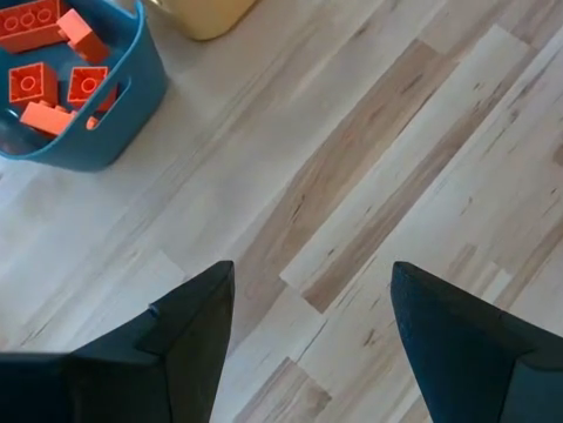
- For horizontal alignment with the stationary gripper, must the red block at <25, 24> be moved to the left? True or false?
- False
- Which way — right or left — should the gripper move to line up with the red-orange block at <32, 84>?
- Left
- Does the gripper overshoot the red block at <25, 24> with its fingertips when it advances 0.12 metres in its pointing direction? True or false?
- False
